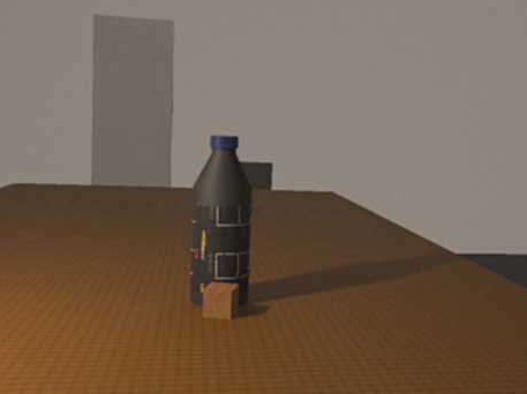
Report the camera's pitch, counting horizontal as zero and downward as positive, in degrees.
6
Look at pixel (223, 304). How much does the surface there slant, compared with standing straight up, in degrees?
0
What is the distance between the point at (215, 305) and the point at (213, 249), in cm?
6.0
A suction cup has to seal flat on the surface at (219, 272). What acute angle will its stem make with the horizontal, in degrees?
0
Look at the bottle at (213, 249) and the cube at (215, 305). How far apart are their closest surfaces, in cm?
0.4
